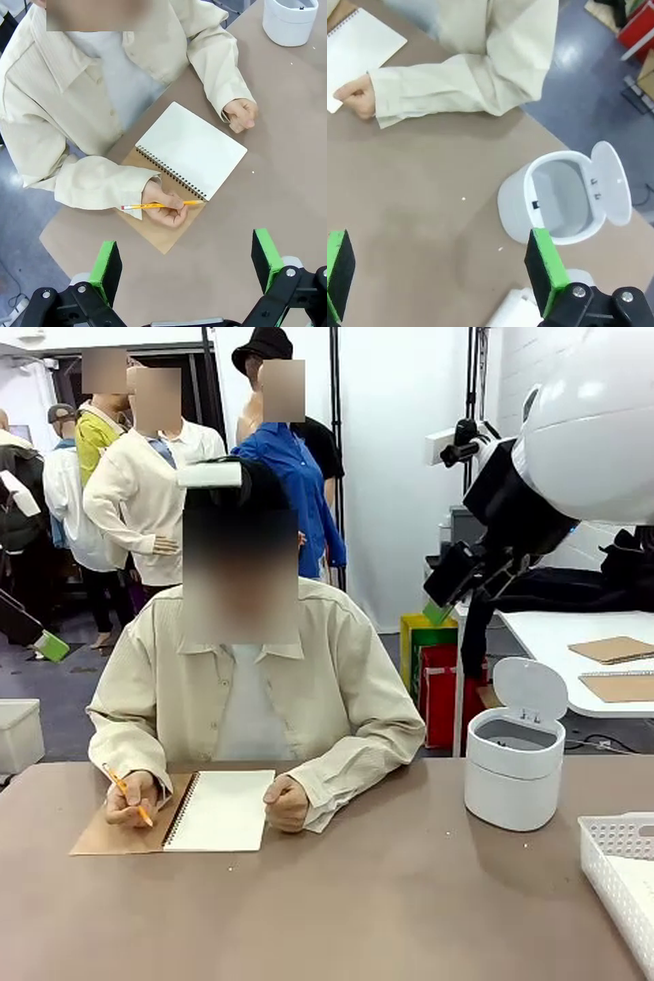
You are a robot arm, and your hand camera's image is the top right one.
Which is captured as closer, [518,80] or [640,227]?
[518,80]

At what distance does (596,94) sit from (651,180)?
62.5 cm

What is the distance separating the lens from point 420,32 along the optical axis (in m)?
0.583

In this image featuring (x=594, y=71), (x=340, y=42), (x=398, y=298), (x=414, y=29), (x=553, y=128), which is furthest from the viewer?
(x=594, y=71)

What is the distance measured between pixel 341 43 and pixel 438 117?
253mm

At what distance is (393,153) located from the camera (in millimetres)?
517

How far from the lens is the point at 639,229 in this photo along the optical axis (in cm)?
61.5

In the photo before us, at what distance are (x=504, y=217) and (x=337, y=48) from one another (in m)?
0.453

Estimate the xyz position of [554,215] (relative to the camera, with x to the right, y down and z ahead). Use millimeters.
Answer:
(113, 92, 536)

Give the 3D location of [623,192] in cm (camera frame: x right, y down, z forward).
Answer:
(16.4, 3.6, 35.8)

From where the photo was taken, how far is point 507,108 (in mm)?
558

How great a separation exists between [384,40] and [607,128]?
1483mm

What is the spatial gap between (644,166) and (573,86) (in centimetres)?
65.7

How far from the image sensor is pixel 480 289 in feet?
1.651

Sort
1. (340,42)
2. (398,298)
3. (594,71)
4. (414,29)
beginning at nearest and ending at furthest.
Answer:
(398,298)
(340,42)
(414,29)
(594,71)

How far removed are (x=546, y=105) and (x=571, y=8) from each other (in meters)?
0.828

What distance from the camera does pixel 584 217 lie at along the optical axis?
1.575 feet

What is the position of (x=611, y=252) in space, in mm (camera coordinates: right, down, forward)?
(248, 179, 585)

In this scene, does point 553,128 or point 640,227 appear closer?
point 640,227

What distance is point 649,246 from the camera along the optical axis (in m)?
0.614

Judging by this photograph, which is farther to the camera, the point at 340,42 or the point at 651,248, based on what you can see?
the point at 651,248

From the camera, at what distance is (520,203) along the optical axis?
0.434 m

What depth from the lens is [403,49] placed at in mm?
566
